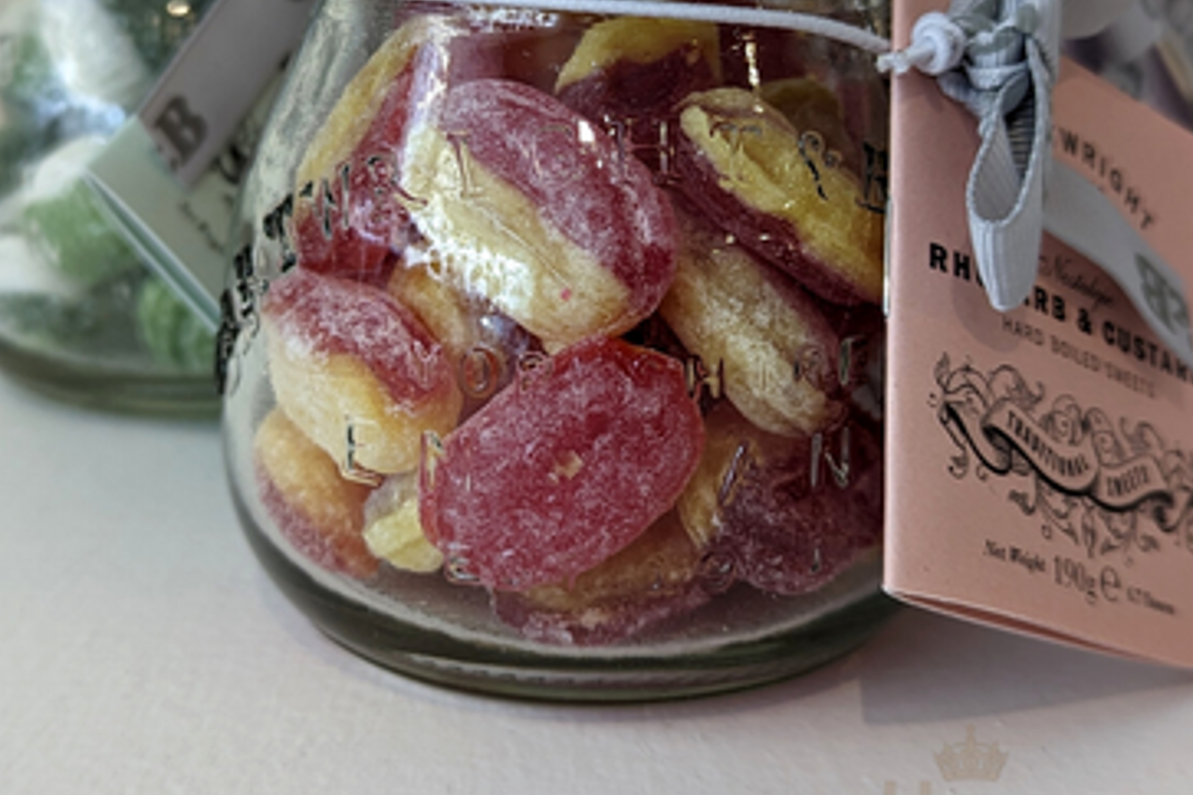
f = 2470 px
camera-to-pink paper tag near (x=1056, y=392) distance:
25.0 cm
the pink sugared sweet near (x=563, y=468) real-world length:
2.8 cm
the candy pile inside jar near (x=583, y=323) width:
6.7 cm
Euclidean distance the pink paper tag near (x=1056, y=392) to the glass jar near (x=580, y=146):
5.6 cm
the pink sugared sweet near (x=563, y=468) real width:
1.9 cm
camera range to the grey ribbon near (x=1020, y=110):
24.3 cm
